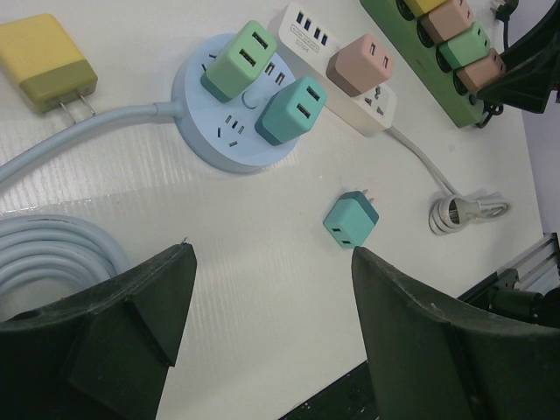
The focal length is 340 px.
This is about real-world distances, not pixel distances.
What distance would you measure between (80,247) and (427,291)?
0.20 m

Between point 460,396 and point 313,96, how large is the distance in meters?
0.23

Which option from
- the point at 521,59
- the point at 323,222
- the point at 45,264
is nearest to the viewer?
the point at 45,264

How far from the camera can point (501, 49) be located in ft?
2.02

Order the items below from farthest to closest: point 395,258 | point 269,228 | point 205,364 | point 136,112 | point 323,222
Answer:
point 395,258
point 323,222
point 269,228
point 205,364
point 136,112

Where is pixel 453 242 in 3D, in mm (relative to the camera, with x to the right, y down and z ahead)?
(236, 41, 474)

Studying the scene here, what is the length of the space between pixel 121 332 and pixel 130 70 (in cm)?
22.5

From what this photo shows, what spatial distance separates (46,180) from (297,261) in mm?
205

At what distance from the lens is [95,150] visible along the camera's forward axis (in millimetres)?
231

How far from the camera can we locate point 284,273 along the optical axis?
31.1 cm

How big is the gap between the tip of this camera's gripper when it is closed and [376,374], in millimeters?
64

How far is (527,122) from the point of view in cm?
66.7

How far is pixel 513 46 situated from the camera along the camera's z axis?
42.6 cm

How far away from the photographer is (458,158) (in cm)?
49.9

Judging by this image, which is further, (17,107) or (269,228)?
(269,228)

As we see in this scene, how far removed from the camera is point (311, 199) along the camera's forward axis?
0.34 meters

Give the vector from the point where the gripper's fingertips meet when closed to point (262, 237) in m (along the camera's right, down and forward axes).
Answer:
(-0.014, 0.005, 0.151)

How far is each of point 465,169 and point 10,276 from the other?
54.2 centimetres

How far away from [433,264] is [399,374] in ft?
1.29

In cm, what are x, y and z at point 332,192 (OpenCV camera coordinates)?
(4.9, -2.2, 35.1)

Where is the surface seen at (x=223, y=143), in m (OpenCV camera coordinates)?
(-0.045, -0.052, 0.256)

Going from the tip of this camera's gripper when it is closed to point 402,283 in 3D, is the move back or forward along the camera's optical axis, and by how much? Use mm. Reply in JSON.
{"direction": "back", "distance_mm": 52}

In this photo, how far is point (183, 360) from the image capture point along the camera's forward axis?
254 millimetres

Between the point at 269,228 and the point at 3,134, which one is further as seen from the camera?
the point at 269,228

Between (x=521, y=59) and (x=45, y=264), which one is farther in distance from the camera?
(x=521, y=59)

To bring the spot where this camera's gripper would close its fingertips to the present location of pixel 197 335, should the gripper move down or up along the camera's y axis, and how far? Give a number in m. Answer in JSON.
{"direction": "down", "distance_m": 0.078}

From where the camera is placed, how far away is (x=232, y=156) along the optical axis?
10.19 inches
